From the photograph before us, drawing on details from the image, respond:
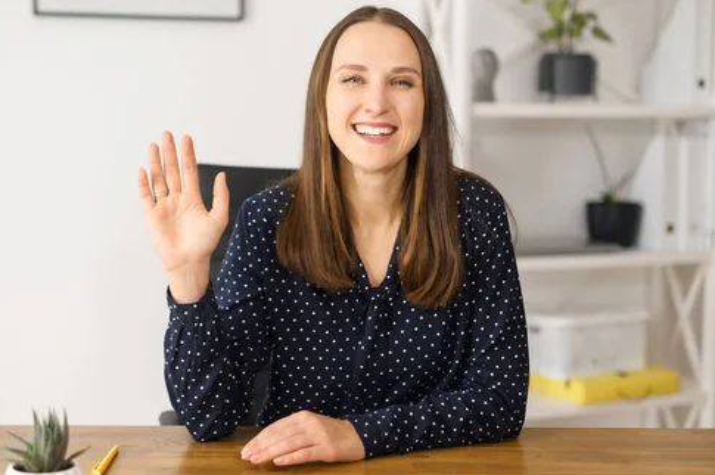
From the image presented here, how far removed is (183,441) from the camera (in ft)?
4.98

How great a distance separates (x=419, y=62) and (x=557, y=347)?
1238mm

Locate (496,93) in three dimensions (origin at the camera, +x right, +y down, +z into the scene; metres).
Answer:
(0.38, -0.39, 2.95)

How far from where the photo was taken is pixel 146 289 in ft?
8.97

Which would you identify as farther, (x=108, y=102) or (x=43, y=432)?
(x=108, y=102)

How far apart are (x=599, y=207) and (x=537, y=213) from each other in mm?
172

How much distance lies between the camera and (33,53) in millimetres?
2619

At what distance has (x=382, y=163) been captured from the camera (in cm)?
168

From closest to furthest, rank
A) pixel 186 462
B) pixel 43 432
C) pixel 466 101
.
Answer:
pixel 43 432 < pixel 186 462 < pixel 466 101

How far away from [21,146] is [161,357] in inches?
24.9

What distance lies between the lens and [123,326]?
273 cm

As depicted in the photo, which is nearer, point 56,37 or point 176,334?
point 176,334

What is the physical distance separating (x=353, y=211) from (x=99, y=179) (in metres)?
1.12

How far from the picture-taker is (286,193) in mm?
1779

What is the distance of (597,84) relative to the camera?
10.0 feet

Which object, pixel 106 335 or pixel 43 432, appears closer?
pixel 43 432

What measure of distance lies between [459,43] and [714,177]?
0.81 meters

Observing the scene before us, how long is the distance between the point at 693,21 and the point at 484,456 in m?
1.77

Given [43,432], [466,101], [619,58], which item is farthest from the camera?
[619,58]

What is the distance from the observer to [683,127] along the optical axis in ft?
9.92

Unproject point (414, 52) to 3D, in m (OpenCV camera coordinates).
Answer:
(0.09, -0.29, 1.72)

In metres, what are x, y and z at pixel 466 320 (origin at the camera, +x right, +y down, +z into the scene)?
(0.17, 0.13, 1.72)

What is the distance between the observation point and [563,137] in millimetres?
3062
